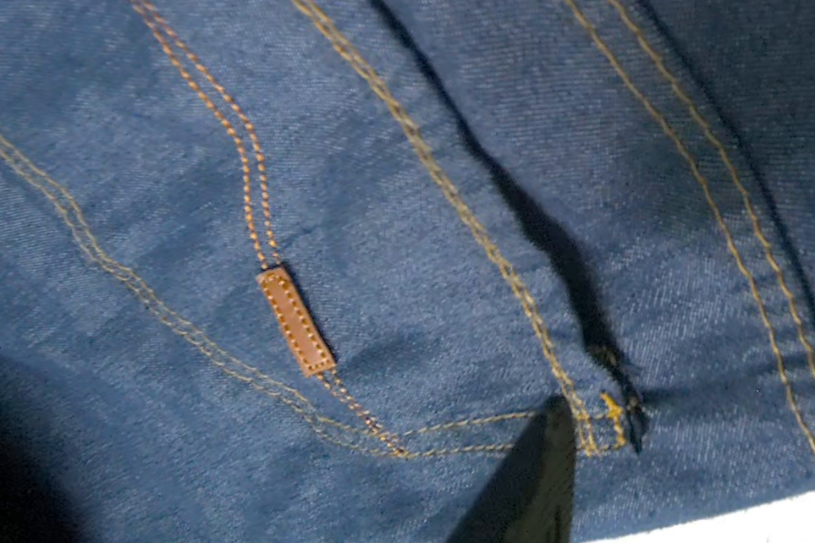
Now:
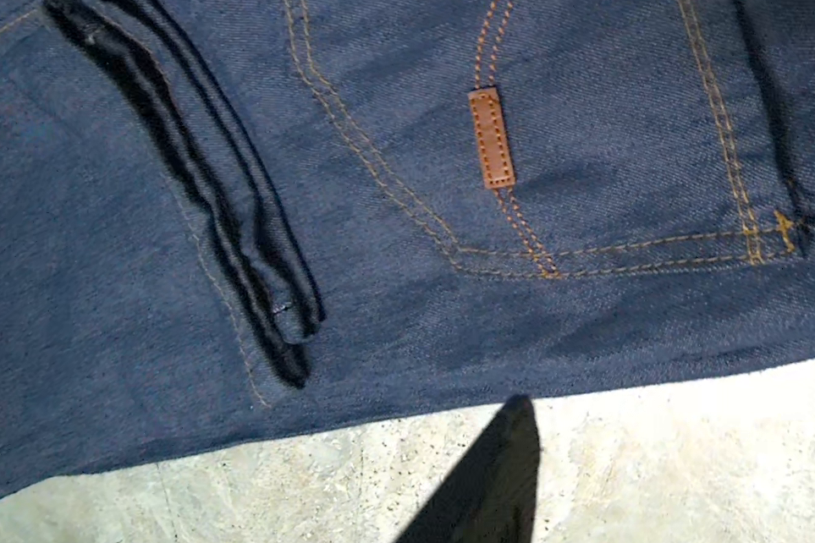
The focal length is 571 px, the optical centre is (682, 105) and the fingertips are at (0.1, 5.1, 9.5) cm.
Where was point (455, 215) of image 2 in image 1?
[299, 389]
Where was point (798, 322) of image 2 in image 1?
[652, 517]
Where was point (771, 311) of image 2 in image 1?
[618, 507]
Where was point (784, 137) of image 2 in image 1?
[596, 303]
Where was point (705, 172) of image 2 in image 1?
[525, 342]
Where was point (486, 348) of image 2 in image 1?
[360, 527]
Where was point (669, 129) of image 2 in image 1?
[476, 297]
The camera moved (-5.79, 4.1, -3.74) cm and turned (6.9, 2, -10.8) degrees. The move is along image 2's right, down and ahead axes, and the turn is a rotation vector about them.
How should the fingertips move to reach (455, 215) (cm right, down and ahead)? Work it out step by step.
Match in image 1: (299, 389)
Lens distortion: small
Without the rotation = (299, 389) rotated by (-6.9, -2, 10.8) degrees = (185, 401)
Shift in x = 185 - 455 = -270 px
Pixels from centre = 185 - 682 = -497 px
Depth = (focal length * move right - pixels from centre * move ahead) / shift = (571 * (-5.79) - (-497) * (-3.74)) / (-270) = (-3306.09 - 1858.78) / (-270) = -5164.87 / (-270) = 19.1 cm
Right of the camera ≈ -7.6 cm
Down from the camera ≈ 3.4 cm
Offset = (right, down, depth) - fingertips = (-7.6, 3.4, 19.1) - (0.1, 5.1, 9.5) = (-7.7, -1.7, 9.6) cm
If I closed now, would that point be between the fingertips? no
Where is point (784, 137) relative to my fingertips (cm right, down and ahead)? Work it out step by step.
Match in image 1: (596, 303)
Lens distortion: small
Without the rotation = (596, 303) rotated by (-6.9, -2, 10.8) degrees = (526, 362)
Shift in x = 526 - 784 = -258 px
Pixels from centre = 526 - 682 = -156 px
Depth = (focal length * move right - pixels from centre * move ahead) / shift = (571 * (-5.79) - (-156) * (-3.74)) / (-258) = (-3306.09 - 583.44) / (-258) = -3889.53 / (-258) = 15.1 cm
Right of the camera = (x - centre x) * depth / focal length = (784 - 682) * 15.1 / 571 = 2.7 cm
Down from the camera = (y - centre y) * depth / focal length = (137 - 105) * 15.1 / 571 = 0.8 cm
Offset = (right, down, depth) - fingertips = (2.7, 0.8, 15.1) - (0.1, 5.1, 9.5) = (2.6, -4.3, 5.6) cm
If I closed now, would that point be between the fingertips? no
